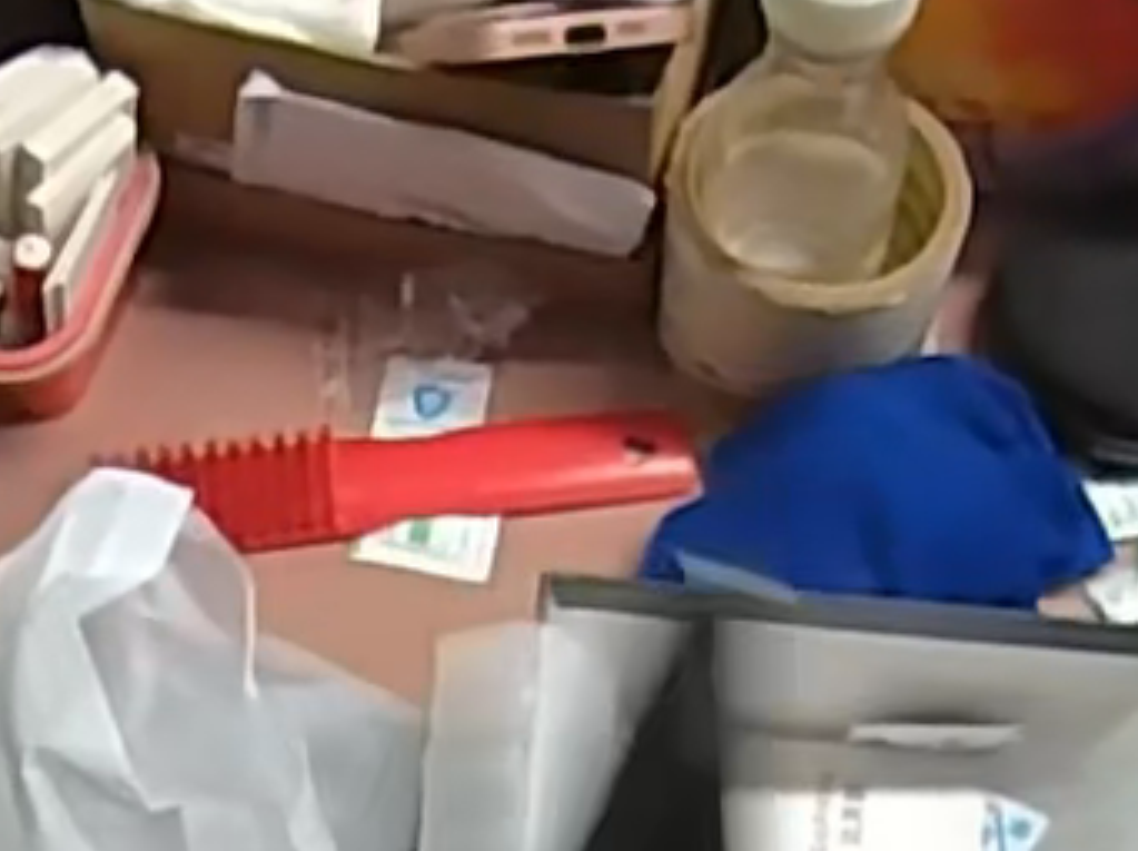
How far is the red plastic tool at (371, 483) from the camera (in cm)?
65.1
